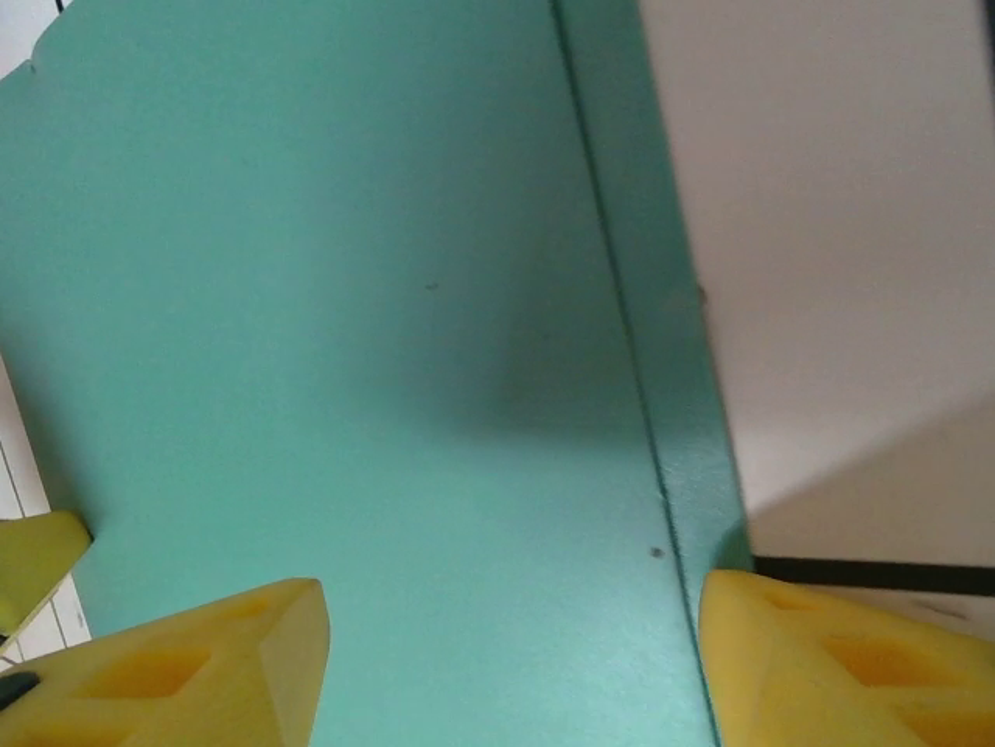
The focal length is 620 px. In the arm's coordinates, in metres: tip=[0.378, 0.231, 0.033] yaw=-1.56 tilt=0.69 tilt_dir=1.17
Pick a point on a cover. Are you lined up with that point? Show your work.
Cover: at (359, 312)
Where the gripper would land if lowered vertically: (576, 555)
Error right in the image ≈ -0.049 m
Error up in the image ≈ 0.042 m
Image right, in the arm's axes = (cos(yaw), sin(yaw)) = (cos(-1.56), sin(-1.56)) = (0.011, -1.000)
Image up, in the arm's axes = (-sin(yaw), cos(yaw)) = (1.000, 0.011)
Move = error right × image right + error up × image up = -0.049 × (0.011, -1.000) + 0.042 × (1.000, 0.011) = (0.041, 0.049) m
Target = tip + move = (0.378, 0.231) + (0.041, 0.049) = (0.419, 0.280) m
Length of the move = √(0.041² + 0.049²) = 0.064 m
Lined up (within 0.02 m)? 0.064 ≥ 0.02, so no
